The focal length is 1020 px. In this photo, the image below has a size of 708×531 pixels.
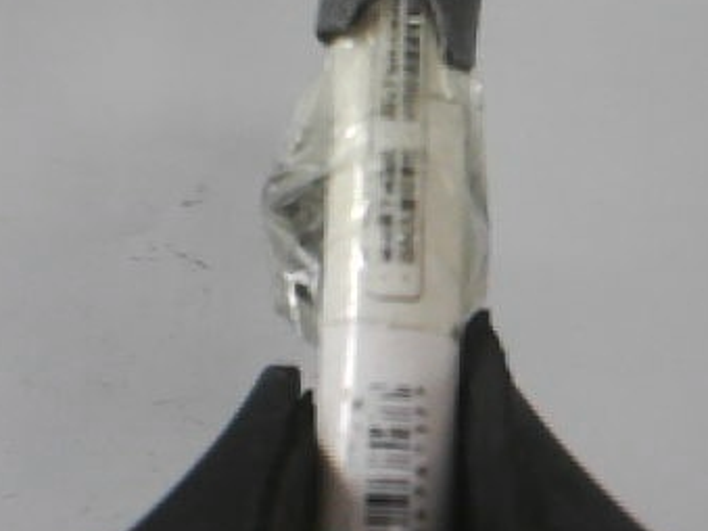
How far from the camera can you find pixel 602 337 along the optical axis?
239 mm

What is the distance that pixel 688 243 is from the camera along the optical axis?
23.4 centimetres

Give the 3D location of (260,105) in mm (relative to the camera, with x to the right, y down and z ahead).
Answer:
(-20, -35, 221)

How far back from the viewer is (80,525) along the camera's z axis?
24.8cm

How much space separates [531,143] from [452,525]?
0.14 meters

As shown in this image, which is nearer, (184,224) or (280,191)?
(280,191)

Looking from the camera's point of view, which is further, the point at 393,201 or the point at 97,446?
the point at 97,446

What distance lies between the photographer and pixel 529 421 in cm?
10.5

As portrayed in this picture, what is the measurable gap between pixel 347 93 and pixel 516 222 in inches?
4.93

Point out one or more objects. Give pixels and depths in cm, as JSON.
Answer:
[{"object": "marker", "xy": [391, 279], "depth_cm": 10.7}]

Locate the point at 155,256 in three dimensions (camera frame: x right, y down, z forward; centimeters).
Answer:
(-4.4, -0.2, 23.0)

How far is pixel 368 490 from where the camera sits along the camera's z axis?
103mm

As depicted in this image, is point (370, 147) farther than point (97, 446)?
No

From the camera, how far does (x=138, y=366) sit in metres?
0.24

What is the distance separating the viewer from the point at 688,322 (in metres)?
0.24

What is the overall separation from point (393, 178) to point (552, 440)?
31mm

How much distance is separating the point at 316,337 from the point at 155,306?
122mm

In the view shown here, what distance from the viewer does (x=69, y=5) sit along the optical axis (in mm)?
213
